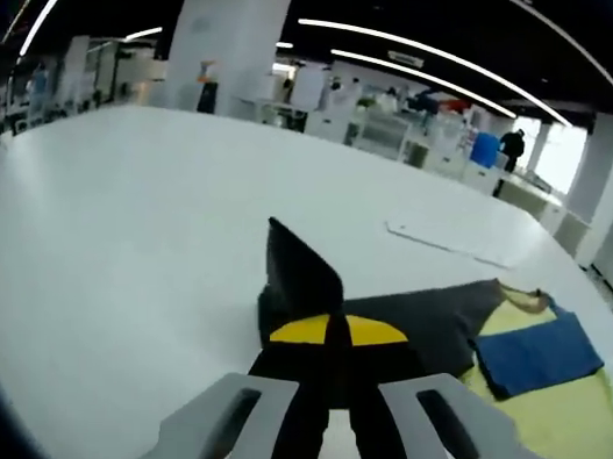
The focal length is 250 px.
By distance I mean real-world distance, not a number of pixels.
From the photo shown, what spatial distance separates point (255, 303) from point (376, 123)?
213.9 cm

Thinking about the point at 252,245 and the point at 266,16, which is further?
the point at 266,16

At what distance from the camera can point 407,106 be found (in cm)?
528.6

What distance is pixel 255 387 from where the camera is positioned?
0.062m

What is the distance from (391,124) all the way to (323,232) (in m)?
1.967

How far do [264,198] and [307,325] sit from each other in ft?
1.123

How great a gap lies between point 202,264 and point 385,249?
0.255 metres

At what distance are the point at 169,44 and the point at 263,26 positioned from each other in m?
1.200

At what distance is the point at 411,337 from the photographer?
0.214 meters

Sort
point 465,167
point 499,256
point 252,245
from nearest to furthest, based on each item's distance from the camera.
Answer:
point 252,245
point 499,256
point 465,167

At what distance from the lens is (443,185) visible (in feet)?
2.518

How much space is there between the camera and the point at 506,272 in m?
0.349

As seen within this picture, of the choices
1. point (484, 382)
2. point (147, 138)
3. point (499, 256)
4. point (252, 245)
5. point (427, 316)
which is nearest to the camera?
point (484, 382)

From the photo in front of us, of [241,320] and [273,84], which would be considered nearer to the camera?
[241,320]

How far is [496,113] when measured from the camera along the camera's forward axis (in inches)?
177.57

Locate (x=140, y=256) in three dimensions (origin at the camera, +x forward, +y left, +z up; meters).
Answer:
(0.240, 0.195, -0.034)

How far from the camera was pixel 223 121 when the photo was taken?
0.991 m

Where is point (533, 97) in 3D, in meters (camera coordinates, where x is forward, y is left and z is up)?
(2.965, -4.755, 2.781)

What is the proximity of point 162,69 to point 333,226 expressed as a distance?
322.3cm

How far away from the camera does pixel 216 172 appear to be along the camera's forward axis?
481 mm

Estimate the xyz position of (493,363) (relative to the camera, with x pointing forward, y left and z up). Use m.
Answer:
(0.176, -0.190, -0.148)

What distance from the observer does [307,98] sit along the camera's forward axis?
2.136m

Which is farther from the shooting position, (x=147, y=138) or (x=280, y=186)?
(x=147, y=138)
